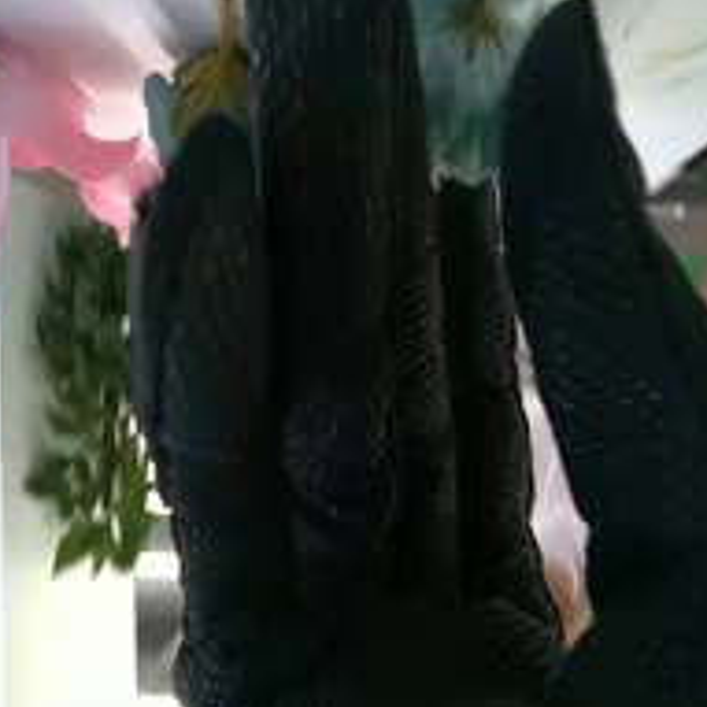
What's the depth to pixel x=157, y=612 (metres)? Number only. 2.9
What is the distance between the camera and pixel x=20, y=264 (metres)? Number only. 2.2
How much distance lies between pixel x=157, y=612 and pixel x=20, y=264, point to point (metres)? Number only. 1.5
